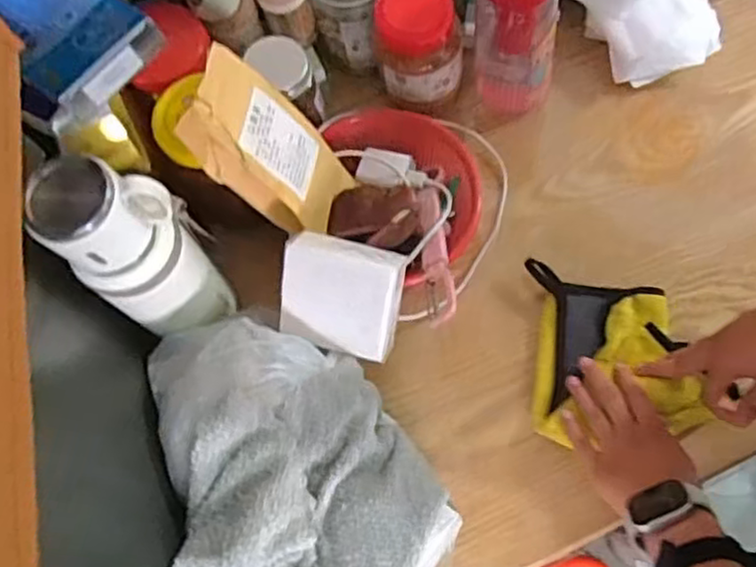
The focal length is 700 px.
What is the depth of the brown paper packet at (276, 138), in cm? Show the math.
Opposite edges: (206, 60), (353, 187)
Actual span ~ 16.4 cm
Span in pixels = sqrt((353 - 206)**2 + (187 - 60)**2) = 194 px
Distance from the camera = focal length * actual span / span in pixels = 700 * 16.4 / 194 = 59.2 cm
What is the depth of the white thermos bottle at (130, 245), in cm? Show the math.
Opposite edges: (49, 159), (224, 318)
Actual span ~ 18.3 cm
Span in pixels = sqrt((224 - 49)**2 + (318 - 159)**2) = 236 px
Distance from the camera = focal length * actual span / span in pixels = 700 * 18.3 / 236 = 54.3 cm
